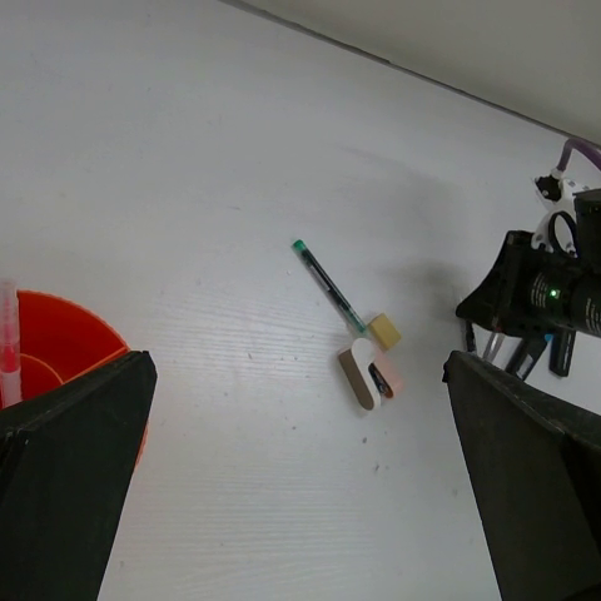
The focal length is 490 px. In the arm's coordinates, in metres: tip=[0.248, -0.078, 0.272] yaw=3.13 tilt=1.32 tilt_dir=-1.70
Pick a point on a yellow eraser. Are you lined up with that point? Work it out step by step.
Yellow eraser: at (381, 326)
Spot straight below the gripper: (168, 454)
Gap right in the picture ≈ 0.189 m
Gap up in the picture ≈ 0.130 m
Picture right, in the arm's axes = (cos(yaw), sin(yaw)) = (cos(3.13), sin(3.13)) = (-1.000, 0.012)
Picture up, in the arm's axes = (-sin(yaw), cos(yaw)) = (-0.012, -1.000)
Move = gap right × picture right + gap up × picture up = 0.189 × (-1.000, 0.012) + 0.130 × (-0.012, -1.000) = (-0.191, -0.128) m
Target = tip + move = (0.248, -0.078) + (-0.191, -0.128) = (0.057, -0.206) m
Length of the move = √((-0.191)² + (-0.128)²) = 0.230 m
Lined up (within 0.02 m)? 0.230 ≥ 0.02, so no
